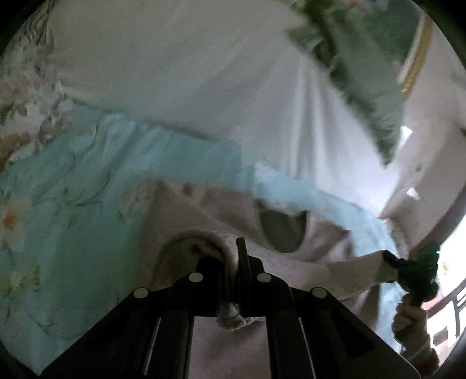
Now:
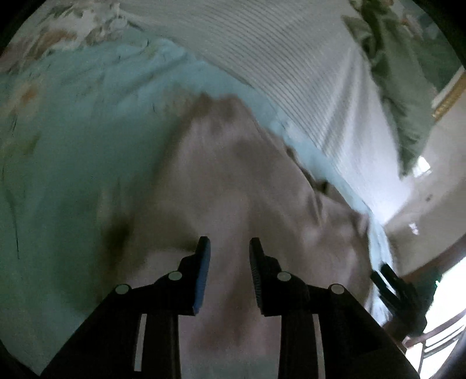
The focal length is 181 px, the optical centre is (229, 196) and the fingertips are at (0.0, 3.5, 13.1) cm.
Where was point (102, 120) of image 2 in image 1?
[79, 241]
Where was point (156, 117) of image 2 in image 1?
[123, 223]
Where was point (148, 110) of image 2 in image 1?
[115, 217]
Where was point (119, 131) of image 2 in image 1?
[97, 250]
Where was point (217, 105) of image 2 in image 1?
[178, 187]
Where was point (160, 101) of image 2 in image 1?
[124, 203]
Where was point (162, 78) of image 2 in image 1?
[119, 173]
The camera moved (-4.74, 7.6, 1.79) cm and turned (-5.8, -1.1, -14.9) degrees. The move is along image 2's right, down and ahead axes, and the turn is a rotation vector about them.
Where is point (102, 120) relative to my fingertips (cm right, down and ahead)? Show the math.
Same point in image 1: (79, 241)
Lens distortion: too large to triangulate
Depth by eye ≈ 15.4 cm
Right of the camera ≈ -14.5 cm
Down from the camera ≈ -8.6 cm
From the fingertips = (right, down, depth) - fingertips = (-14.5, -8.6, 15.4) - (0.0, 3.5, 13.1) = (-14.5, -12.1, 2.3) cm
Between the fingers? no
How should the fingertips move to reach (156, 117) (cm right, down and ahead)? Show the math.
Same point in image 1: (123, 223)
Lens distortion: too large to triangulate
Depth by eye ≈ 19.8 cm
Right of the camera ≈ -9.2 cm
Down from the camera ≈ -9.8 cm
From the fingertips = (right, down, depth) - fingertips = (-9.2, -9.8, 19.8) - (0.0, 3.5, 13.1) = (-9.2, -13.3, 6.7) cm
Between the fingers? no
